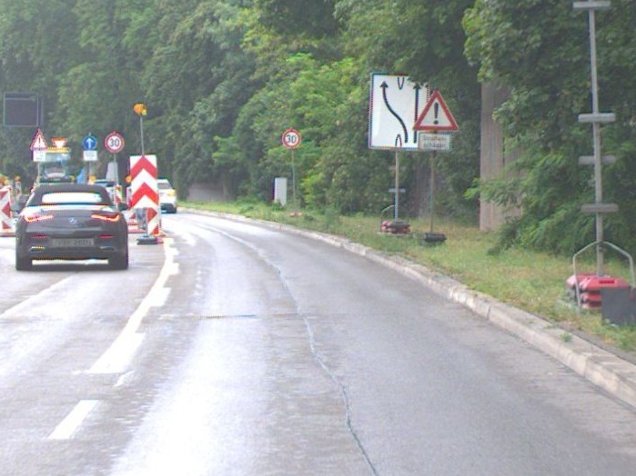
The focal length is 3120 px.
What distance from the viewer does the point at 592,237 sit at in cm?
4620

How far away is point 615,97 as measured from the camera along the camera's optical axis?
3892 cm

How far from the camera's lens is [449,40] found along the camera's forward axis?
6400cm

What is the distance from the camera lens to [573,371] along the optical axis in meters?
23.8

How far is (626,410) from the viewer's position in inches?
785

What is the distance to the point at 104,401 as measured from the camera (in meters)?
20.6

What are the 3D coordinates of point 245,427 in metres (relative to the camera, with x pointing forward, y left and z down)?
(19.03, 0.44, 1.15)

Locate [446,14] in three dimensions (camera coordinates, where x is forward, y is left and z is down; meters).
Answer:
(63.99, -2.63, -4.58)

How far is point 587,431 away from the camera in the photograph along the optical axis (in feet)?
59.9

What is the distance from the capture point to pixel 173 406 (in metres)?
20.6

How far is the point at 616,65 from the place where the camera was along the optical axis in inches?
1515

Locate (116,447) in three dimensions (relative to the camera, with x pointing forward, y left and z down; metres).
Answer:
(17.68, 1.15, 1.18)
